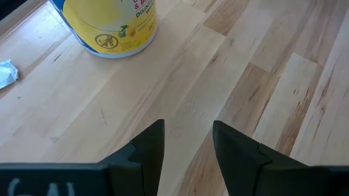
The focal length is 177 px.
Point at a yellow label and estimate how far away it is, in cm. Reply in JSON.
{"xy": [109, 27], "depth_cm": 17.4}
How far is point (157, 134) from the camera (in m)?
0.083
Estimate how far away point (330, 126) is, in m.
0.205
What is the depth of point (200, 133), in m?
0.199
